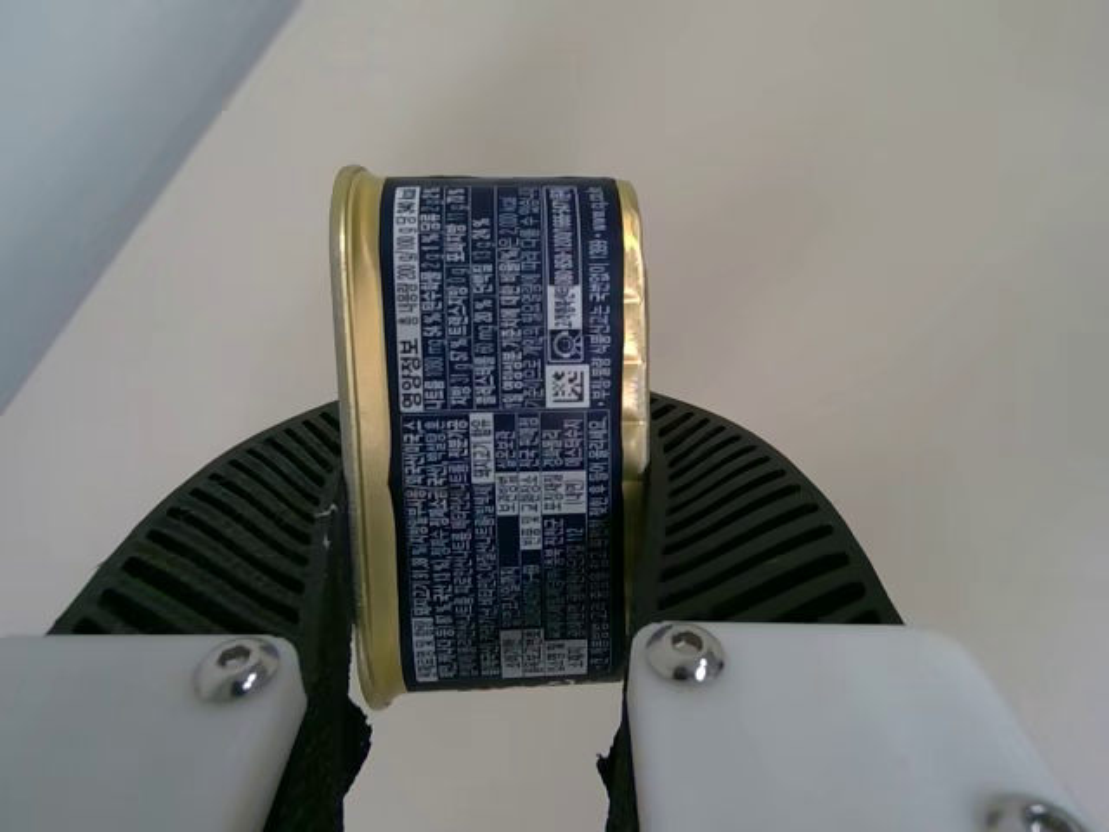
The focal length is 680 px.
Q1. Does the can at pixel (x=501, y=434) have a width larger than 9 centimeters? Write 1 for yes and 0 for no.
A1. 0

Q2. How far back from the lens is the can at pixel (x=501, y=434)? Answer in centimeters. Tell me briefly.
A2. From where the picture was taken, the can at pixel (x=501, y=434) is about 10.4 centimeters away.

